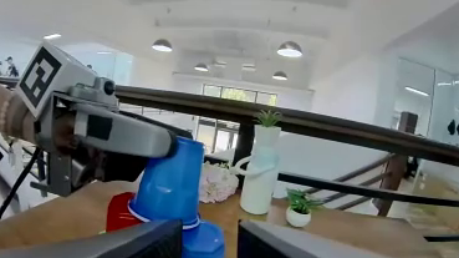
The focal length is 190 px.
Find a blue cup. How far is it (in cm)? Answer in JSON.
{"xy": [168, 195], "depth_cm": 15.2}
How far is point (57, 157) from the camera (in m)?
0.168
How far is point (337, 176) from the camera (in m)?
1.853
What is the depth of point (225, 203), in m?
0.505
